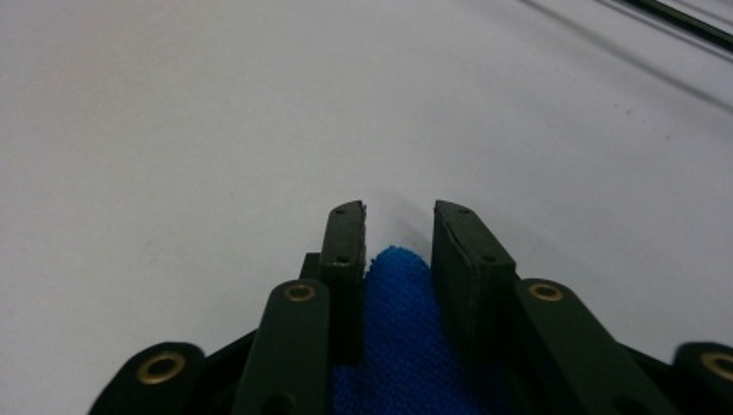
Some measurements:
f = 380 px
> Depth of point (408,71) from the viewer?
approximately 15cm
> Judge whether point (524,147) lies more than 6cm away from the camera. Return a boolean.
true
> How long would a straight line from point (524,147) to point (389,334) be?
approximately 9cm
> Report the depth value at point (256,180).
approximately 14cm
